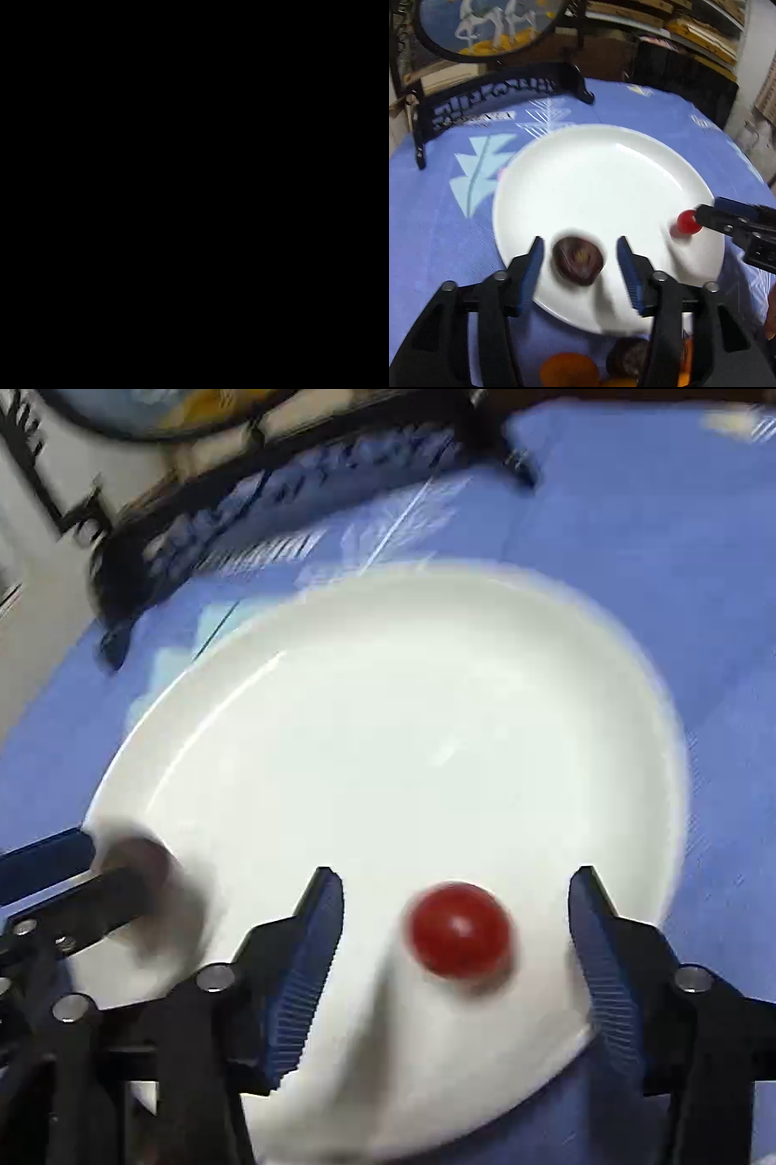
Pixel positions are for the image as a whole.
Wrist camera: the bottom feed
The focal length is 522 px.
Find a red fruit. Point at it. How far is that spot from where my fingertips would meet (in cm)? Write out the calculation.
Where the fingertips would meet: pixel (463, 891), depth ≈ 12.9 cm
Red fruit: pixel (461, 930), depth ≈ 13.3 cm
Ahead = object depth - fingertip depth = 13.3 - 12.9 = 0.4 cm
Right of the fingertips ≈ -0.1 cm
Down from the fingertips ≈ 1.2 cm
Total distance = sqrt(ahead^2 + right^2 + down^2) = sqrt(0.4^2 + (-0.1)^2 + 1.2^2) = 1.3 cm
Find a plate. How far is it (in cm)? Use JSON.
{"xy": [388, 721], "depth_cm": 23.2}
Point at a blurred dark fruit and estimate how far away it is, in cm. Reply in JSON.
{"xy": [149, 857], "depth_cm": 17.8}
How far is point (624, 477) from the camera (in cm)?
34.6
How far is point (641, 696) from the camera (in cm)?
16.9
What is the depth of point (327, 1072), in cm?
14.2
